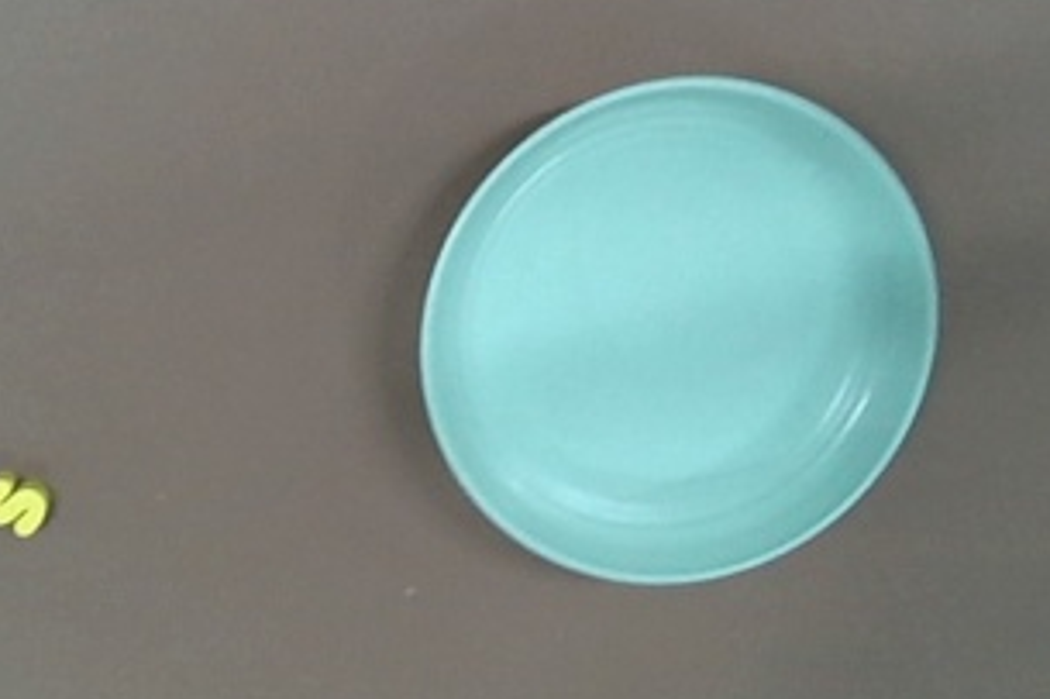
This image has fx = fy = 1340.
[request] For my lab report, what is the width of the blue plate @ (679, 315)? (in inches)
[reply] Approx. 7.7 inches.
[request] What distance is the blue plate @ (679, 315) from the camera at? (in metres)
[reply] Approx. 0.519 metres.
